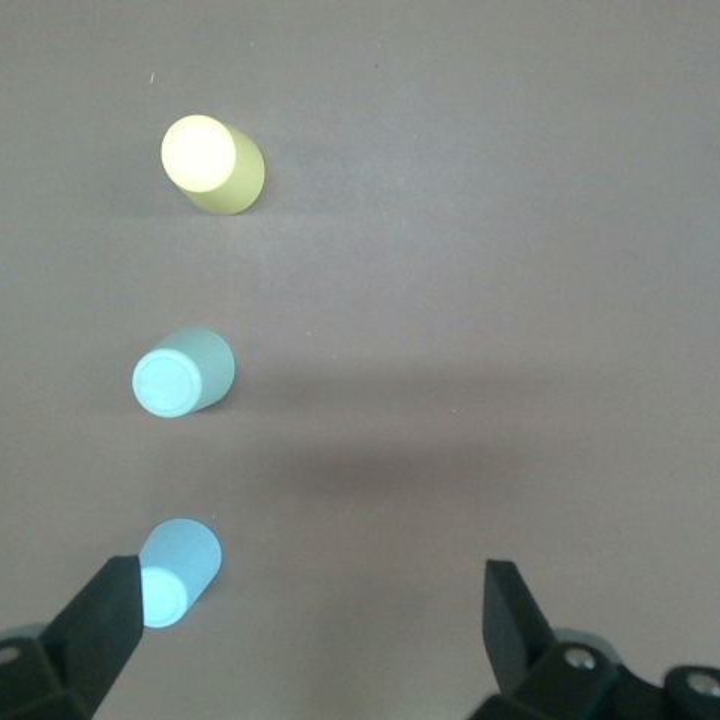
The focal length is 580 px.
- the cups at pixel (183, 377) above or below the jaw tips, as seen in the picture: above
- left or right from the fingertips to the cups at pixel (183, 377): left
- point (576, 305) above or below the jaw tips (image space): above
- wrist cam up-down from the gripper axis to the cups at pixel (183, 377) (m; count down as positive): -0.014
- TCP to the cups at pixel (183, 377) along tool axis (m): 0.300
